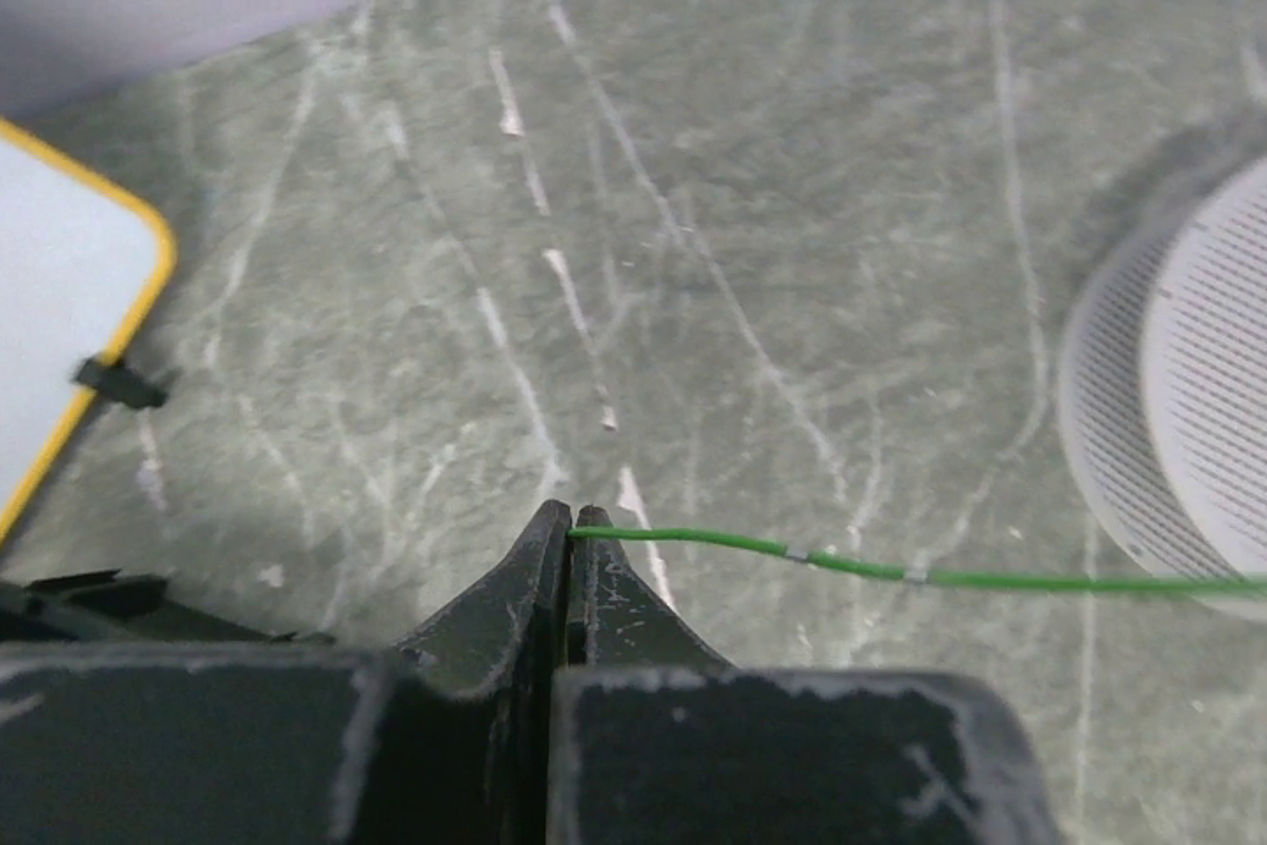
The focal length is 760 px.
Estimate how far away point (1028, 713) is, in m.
0.341
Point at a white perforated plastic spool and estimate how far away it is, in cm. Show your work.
Pixel: (1250, 321)
Edge pixels: (1248, 169), (1248, 573)
Size in pixels = 573 - 169 = 404 px
Actual size ≈ 15.5 cm
Depth = focal length * actual size / size in pixels = 760 * 15.5 / 404 = 29.2 cm
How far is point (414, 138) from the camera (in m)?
0.384
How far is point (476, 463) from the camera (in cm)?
36.7
